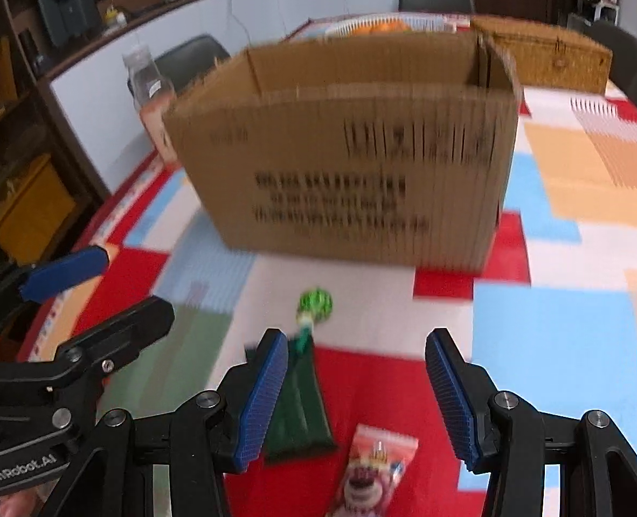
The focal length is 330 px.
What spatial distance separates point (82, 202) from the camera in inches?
38.56

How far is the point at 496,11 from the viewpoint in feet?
5.224

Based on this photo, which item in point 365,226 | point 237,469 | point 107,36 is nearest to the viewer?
point 237,469

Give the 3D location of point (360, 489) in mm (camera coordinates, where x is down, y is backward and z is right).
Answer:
(136, -159, 20)

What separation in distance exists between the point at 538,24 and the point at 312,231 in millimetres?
627

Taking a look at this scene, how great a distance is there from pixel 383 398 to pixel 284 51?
1.024ft

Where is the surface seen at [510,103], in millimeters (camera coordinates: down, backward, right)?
(-76, -129, 91)

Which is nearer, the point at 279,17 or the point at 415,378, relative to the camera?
the point at 415,378

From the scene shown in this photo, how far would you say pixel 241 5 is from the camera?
4.342 feet

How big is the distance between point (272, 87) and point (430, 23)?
0.497m

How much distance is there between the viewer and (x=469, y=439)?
68mm

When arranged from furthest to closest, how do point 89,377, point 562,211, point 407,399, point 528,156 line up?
point 528,156
point 562,211
point 407,399
point 89,377

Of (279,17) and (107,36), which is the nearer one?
(107,36)

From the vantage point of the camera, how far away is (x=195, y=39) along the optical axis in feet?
2.756

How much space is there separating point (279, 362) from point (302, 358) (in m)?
0.121

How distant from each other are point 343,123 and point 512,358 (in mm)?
190

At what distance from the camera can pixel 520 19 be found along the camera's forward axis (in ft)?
5.123

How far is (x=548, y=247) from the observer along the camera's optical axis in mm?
241

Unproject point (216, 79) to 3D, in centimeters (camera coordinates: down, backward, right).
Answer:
(-15.5, -25.3, -9.4)

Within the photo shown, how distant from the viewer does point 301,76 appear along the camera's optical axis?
0.295 m

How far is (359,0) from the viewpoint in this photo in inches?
59.50

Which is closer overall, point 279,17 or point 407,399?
point 407,399

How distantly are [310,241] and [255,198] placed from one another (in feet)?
0.184
